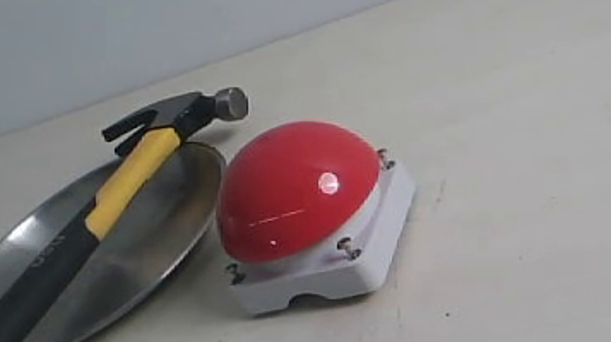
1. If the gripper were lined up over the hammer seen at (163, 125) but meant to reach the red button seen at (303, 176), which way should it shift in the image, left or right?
Right
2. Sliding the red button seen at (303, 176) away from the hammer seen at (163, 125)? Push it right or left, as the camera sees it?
Right
